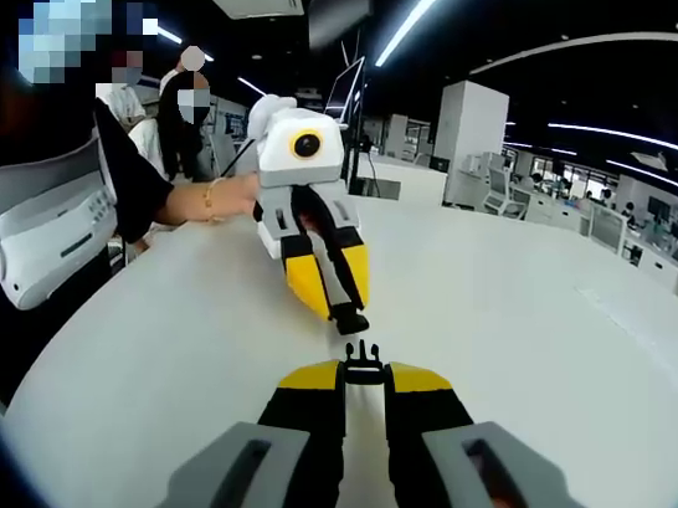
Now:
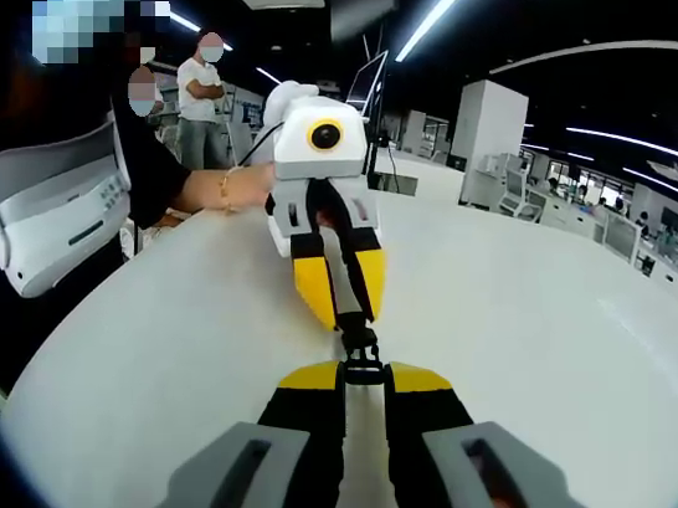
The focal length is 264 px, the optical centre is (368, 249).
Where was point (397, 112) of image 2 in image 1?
[379, 116]
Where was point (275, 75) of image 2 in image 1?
[256, 84]
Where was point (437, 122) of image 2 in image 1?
[419, 125]
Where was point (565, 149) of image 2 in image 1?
[548, 145]
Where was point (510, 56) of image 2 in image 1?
[490, 56]
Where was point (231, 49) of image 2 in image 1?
[212, 59]
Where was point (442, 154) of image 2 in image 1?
[425, 156]
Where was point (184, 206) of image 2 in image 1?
[168, 220]
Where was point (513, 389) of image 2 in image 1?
[492, 379]
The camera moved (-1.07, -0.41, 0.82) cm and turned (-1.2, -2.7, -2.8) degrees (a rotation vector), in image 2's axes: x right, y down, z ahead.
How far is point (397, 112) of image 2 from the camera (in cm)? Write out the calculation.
Same point in image 1: (379, 116)
Lens distortion: too large to triangulate
Depth ≈ 496.2 cm
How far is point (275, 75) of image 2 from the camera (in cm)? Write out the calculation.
Same point in image 1: (256, 84)
Lens distortion: too large to triangulate
Depth ≈ 456.8 cm
